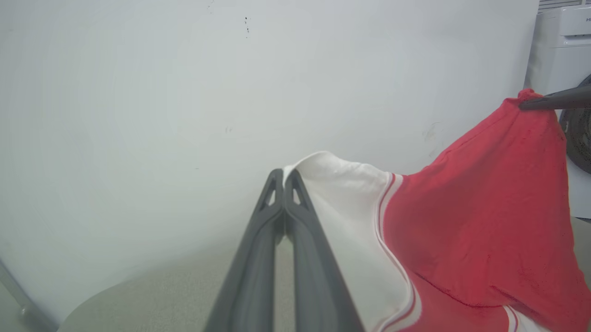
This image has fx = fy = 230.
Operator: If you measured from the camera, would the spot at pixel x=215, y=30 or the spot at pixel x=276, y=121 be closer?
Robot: the spot at pixel x=215, y=30
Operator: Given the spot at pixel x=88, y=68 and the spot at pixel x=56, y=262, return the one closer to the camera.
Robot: the spot at pixel x=88, y=68
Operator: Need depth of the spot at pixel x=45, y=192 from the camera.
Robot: 53.5 centimeters
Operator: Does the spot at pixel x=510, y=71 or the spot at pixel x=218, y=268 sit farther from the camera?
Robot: the spot at pixel x=510, y=71
